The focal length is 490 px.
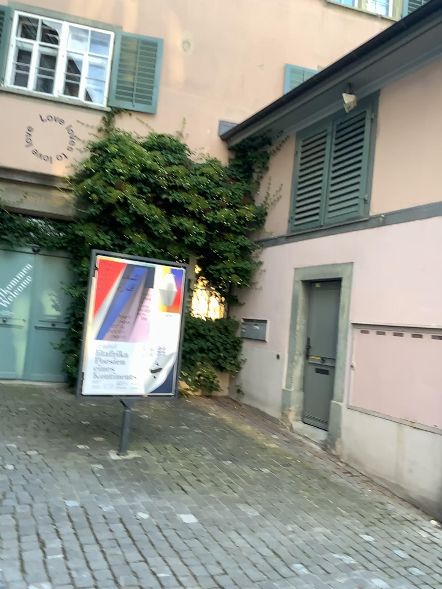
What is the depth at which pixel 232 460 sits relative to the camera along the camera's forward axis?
193 inches

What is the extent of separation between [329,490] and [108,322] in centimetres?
260

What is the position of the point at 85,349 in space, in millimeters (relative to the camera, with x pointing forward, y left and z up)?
(4586, 1263, -577)

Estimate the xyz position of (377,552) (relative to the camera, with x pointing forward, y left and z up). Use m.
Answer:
(3.50, -1.12, -1.89)

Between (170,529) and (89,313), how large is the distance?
211cm

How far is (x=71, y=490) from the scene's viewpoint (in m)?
3.63

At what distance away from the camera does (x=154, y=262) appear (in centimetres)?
499

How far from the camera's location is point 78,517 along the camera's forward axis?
3230mm

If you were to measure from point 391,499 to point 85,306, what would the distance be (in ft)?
11.2

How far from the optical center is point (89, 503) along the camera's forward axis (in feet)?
11.3

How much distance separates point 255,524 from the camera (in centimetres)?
359

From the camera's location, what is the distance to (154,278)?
497 centimetres

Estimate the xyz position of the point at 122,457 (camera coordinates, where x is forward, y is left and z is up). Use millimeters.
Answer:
(4418, 885, -1531)

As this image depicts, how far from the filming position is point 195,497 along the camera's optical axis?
3.87 m

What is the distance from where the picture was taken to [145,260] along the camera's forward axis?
4977 millimetres
